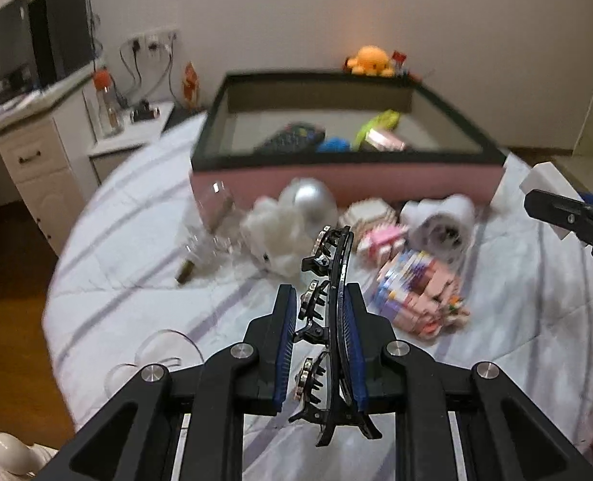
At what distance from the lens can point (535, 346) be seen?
5.62 inches

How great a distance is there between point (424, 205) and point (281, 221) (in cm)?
10.8

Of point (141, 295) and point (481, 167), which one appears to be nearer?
point (141, 295)

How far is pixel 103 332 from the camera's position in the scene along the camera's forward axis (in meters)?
0.15

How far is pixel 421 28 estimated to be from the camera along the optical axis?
43.26 inches

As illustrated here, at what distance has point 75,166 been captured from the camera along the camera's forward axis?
0.77 metres

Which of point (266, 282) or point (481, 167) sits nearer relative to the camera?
point (266, 282)

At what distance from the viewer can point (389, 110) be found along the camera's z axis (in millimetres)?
391

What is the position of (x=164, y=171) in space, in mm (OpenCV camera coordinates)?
(-136, -68, 277)

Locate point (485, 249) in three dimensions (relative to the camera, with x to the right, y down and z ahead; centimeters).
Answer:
(15.5, 1.0, 20.9)

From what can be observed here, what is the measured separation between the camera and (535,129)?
1701 millimetres

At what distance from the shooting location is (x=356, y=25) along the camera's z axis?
41.87 inches

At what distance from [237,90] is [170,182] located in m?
0.18

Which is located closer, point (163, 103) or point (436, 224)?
point (436, 224)

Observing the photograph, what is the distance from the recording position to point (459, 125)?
0.28 metres

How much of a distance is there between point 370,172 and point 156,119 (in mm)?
1086

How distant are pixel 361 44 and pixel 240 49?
55.7 centimetres

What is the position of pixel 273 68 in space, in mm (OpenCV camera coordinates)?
(-113, -758, 1158)

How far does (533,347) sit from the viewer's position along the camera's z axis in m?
0.14

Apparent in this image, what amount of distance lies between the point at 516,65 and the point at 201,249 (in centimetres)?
216.8

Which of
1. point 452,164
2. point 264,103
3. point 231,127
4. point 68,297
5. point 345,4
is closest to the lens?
point 68,297

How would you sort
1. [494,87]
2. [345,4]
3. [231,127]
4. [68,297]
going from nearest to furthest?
[68,297] < [231,127] < [345,4] < [494,87]

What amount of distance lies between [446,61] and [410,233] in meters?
1.59
